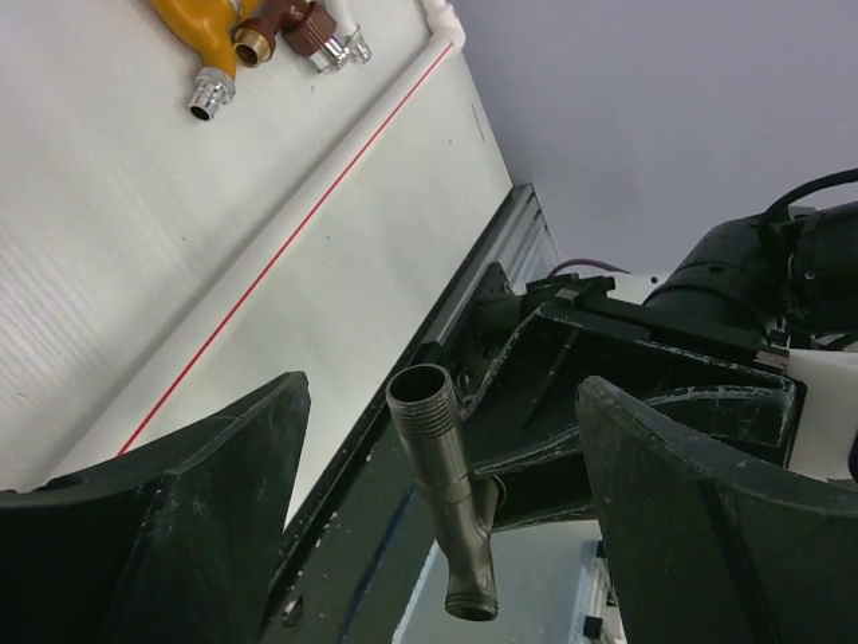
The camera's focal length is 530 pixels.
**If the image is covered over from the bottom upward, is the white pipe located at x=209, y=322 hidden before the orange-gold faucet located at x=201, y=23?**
yes

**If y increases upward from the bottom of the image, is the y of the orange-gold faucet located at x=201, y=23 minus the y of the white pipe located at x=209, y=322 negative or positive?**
positive

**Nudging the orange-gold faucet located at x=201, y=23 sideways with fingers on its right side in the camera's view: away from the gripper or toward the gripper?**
away from the gripper

